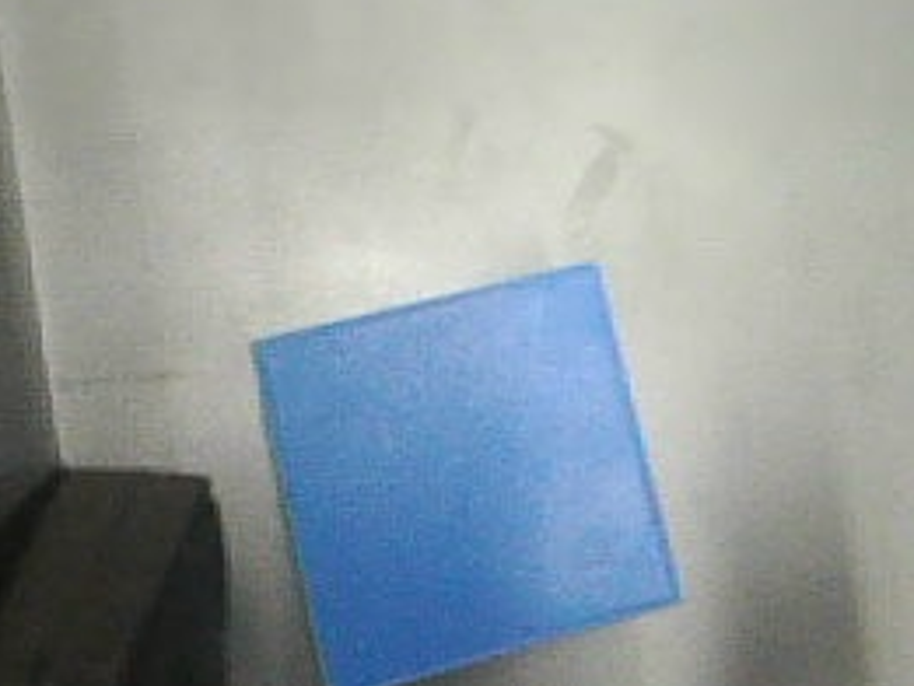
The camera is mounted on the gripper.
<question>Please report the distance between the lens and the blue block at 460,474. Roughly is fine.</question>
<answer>17 cm</answer>
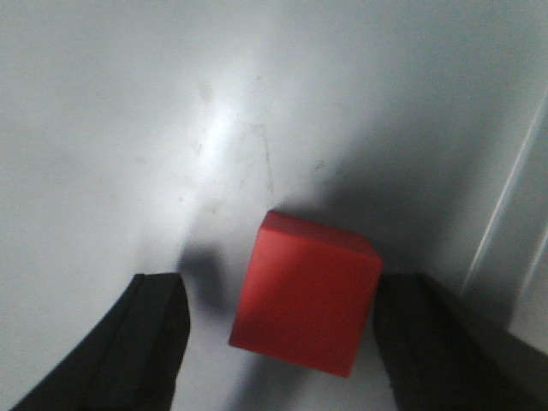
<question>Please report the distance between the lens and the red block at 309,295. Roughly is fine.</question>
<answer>11 cm</answer>
